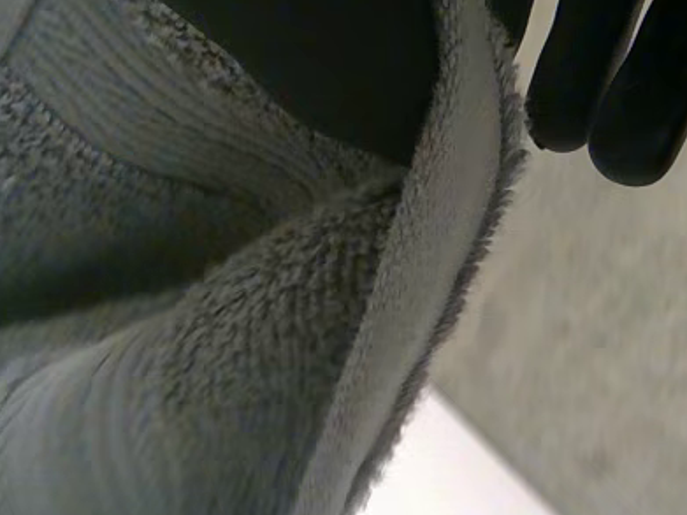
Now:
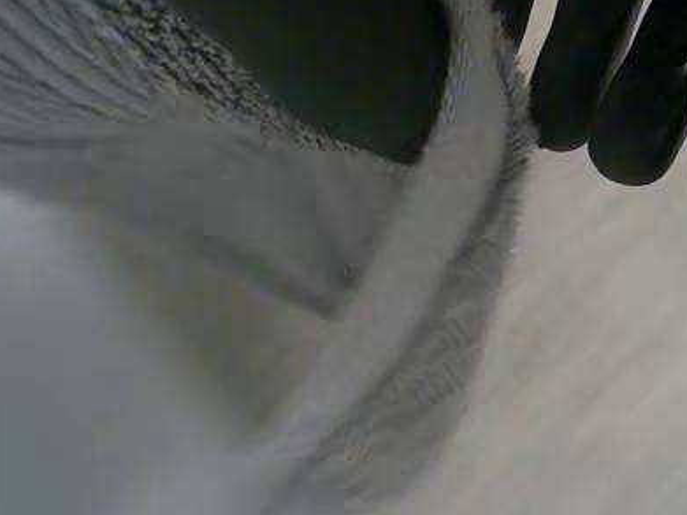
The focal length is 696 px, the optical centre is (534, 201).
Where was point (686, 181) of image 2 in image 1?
out of view
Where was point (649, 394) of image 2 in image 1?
out of view
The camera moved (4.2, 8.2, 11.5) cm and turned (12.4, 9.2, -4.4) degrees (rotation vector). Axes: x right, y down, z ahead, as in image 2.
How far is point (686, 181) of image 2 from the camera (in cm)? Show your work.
In image 1: out of view, so can't triangulate
Estimated depth ≈ 58.0 cm
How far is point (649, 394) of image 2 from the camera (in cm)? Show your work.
In image 1: out of view, so can't triangulate
Estimated depth ≈ 53.3 cm
